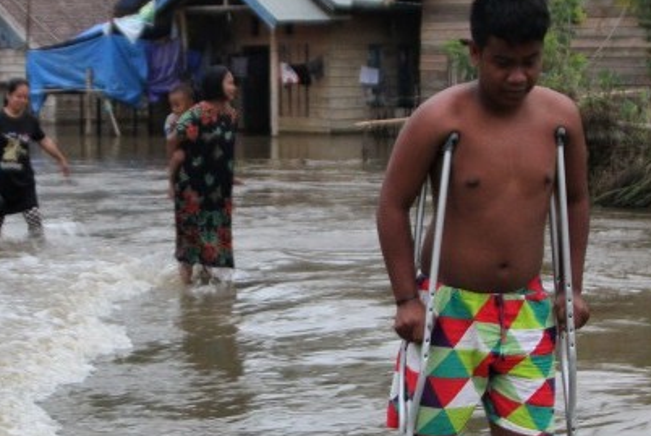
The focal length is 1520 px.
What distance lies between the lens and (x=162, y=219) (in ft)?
50.2

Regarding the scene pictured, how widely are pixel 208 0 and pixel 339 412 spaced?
26.6 m

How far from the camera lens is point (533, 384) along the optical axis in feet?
13.9

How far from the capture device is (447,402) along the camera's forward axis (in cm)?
422

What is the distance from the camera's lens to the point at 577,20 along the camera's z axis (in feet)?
63.3

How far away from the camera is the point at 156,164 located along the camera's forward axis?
23950 millimetres

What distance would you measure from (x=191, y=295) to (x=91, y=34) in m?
22.3

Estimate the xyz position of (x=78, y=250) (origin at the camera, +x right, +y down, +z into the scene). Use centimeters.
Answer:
(-205, 27, 1253)

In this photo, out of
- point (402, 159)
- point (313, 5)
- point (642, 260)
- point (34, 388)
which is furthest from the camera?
point (313, 5)

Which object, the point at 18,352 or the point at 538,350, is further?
the point at 18,352

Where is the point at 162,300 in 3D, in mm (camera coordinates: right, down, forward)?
(-1073, 543, 9970)

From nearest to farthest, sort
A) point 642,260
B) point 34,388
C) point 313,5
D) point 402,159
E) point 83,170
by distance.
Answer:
point 402,159, point 34,388, point 642,260, point 83,170, point 313,5

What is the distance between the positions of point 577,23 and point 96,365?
13.2m

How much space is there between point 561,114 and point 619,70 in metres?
21.9

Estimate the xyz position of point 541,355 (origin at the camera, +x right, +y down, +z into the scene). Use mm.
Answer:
(603, 385, 4259)

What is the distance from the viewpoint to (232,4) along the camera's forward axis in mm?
31610

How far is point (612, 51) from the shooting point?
85.9 ft

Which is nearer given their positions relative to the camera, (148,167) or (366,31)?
(148,167)

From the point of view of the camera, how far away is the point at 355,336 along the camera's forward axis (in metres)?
8.52

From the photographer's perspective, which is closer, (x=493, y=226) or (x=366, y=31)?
(x=493, y=226)

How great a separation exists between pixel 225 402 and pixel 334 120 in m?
24.6

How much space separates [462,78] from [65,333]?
1783 centimetres

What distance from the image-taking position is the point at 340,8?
29.8 meters
